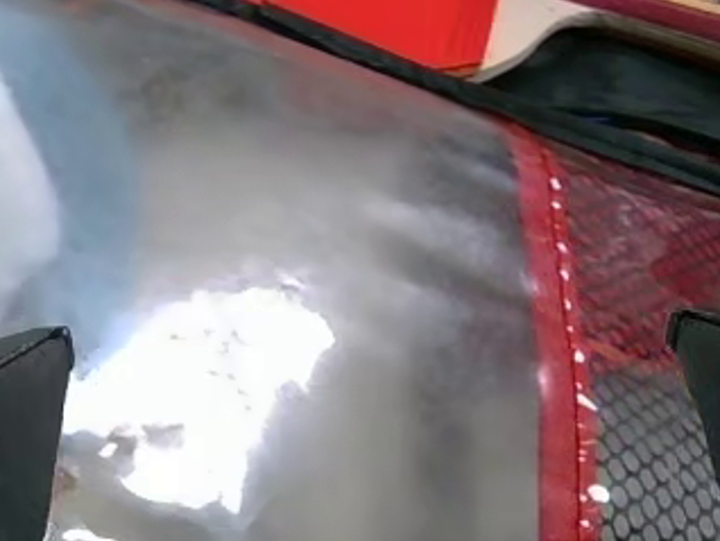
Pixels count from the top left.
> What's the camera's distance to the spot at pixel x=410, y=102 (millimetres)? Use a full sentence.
From the viewpoint of this photo, the spot at pixel x=410, y=102 is 187 millimetres away.
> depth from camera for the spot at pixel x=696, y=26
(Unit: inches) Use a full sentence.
From the lens, the spot at pixel x=696, y=26 is about 9.8 inches away.
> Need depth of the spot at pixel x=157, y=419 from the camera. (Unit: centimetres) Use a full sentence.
The distance between the lens and the spot at pixel x=157, y=419 is 12.7 centimetres.
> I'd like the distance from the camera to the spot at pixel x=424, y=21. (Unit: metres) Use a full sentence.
The camera sees the spot at pixel x=424, y=21 at a depth of 0.237 metres.
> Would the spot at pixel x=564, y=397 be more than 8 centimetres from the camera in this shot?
yep
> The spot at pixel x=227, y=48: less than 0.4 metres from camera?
yep
